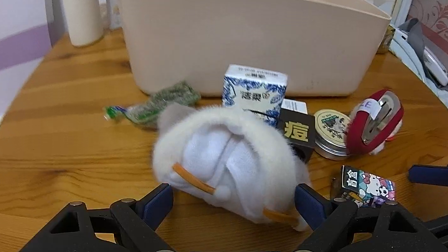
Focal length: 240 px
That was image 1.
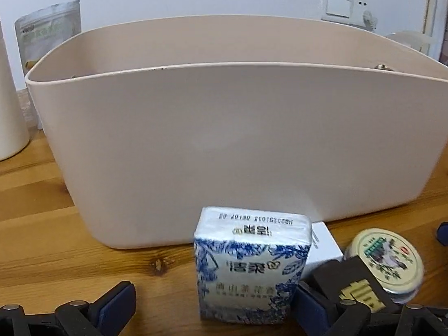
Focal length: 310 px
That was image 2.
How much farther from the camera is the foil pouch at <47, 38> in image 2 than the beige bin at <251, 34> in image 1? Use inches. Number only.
3.8
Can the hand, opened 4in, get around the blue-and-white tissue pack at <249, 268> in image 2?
yes
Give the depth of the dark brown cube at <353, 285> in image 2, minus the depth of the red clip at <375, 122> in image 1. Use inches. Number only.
-2.3
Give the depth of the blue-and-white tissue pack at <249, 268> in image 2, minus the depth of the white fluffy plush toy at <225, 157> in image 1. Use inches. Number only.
-1.0
